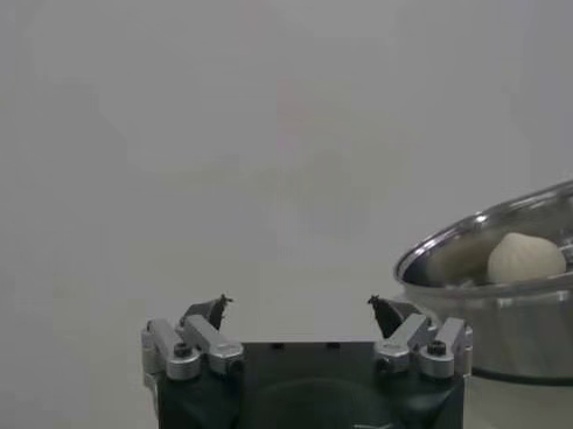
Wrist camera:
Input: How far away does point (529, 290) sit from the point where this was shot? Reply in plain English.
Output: It's roughly 0.262 m from the lens.
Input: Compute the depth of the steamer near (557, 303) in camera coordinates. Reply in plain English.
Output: It's 0.257 m away.
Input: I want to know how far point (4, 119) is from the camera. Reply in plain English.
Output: It's 0.560 m away.
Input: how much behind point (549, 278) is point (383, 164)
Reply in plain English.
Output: About 0.389 m further away.
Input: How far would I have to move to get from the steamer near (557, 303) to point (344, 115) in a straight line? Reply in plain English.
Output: Close to 0.448 m.
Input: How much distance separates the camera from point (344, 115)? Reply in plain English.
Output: Maybe 0.636 m.
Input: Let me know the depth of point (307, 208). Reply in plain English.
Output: Somewhere near 0.631 m.
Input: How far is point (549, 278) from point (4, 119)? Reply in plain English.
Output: Somewhere around 0.694 m.
